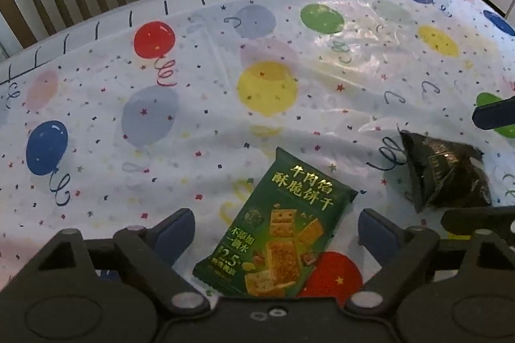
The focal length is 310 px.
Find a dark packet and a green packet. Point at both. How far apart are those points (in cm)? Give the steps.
Dark packet: pixel (447, 172), depth ≈ 14.9 cm
Green packet: pixel (269, 249), depth ≈ 14.4 cm
Gap in the image plane ≈ 10.3 cm
Depth gap = 14.9 − 14.4 = 0.5 cm
Distance = √(gap in the image plane² + depth gap²) = √(10.3² + 0.5²) = 10.3 cm
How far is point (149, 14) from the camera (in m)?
0.267
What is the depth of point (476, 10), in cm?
30.1
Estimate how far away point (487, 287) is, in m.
0.054
